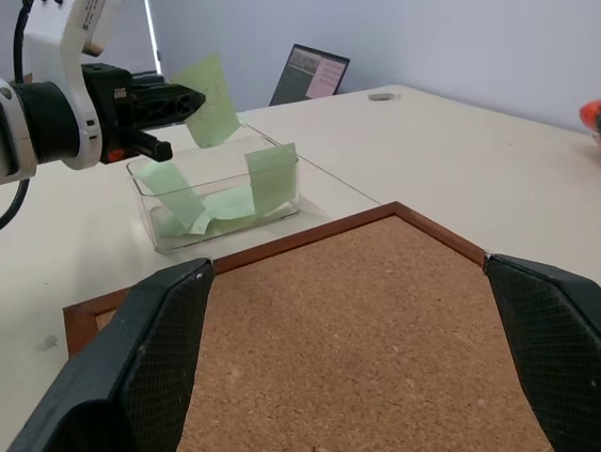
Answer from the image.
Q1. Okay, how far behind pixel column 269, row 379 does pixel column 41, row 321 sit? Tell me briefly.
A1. Something like 0.064 m.

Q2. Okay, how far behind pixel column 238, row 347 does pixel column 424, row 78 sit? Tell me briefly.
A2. Something like 0.580 m.

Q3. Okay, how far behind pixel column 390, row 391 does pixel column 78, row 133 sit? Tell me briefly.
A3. Something like 0.040 m.

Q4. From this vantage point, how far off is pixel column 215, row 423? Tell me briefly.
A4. Pixel column 215, row 423 sits about 0.203 m away.

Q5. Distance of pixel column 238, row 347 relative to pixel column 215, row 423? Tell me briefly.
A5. 0.050 m or so.

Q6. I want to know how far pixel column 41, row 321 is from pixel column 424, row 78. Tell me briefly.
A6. I get 0.771 m.

